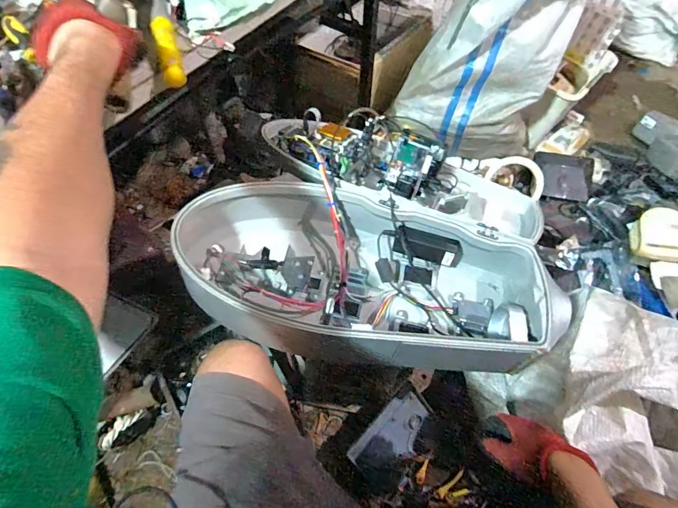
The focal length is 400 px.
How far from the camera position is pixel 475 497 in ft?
2.777

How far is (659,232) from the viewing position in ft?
3.498

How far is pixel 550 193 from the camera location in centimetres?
130.2

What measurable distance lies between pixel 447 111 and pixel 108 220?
1.032 meters

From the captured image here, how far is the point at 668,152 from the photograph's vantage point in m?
1.276

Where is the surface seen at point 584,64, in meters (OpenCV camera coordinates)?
(0.787, -0.609, 1.290)

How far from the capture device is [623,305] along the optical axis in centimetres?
75.3

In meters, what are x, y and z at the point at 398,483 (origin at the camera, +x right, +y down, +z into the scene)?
(0.131, 0.504, 0.884)

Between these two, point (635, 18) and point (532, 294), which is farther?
point (635, 18)

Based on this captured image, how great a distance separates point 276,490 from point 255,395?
0.125 metres

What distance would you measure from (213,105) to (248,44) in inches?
9.11

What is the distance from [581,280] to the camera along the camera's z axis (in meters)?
1.096

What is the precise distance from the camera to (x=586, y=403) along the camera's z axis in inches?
23.97

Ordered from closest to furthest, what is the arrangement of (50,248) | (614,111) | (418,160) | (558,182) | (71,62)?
(50,248), (71,62), (418,160), (558,182), (614,111)

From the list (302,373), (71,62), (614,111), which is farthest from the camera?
(614,111)

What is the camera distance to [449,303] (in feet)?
2.406

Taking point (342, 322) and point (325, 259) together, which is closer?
point (342, 322)

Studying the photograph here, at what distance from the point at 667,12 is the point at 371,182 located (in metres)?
1.568

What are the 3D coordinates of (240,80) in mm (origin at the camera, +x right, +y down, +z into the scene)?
(-338, -597, 1378)

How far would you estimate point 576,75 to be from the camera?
125.4 centimetres

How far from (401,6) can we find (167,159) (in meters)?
0.975

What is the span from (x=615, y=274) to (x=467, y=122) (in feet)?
1.893

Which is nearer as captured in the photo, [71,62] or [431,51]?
[71,62]
